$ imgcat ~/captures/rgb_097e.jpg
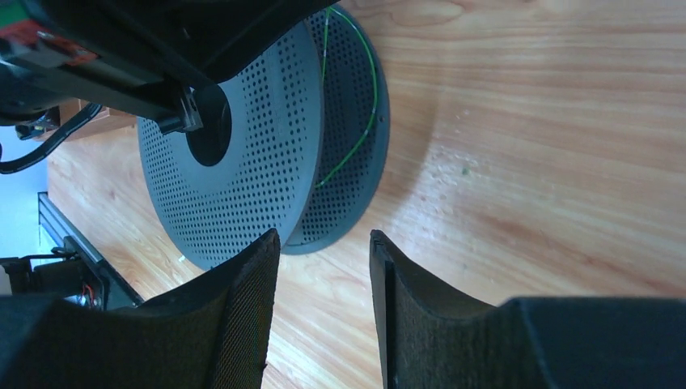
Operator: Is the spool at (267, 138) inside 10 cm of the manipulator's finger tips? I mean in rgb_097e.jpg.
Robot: yes
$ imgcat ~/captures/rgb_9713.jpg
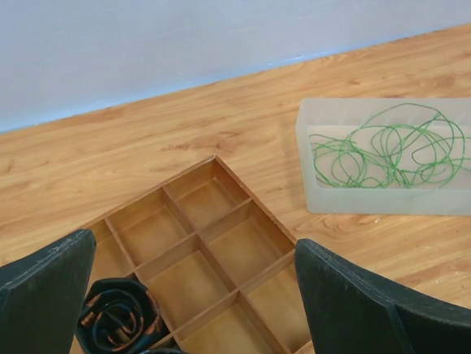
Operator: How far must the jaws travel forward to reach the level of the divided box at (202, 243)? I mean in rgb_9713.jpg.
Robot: 15.4 cm
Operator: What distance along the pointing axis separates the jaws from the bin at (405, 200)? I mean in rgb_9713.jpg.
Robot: 20.6 cm
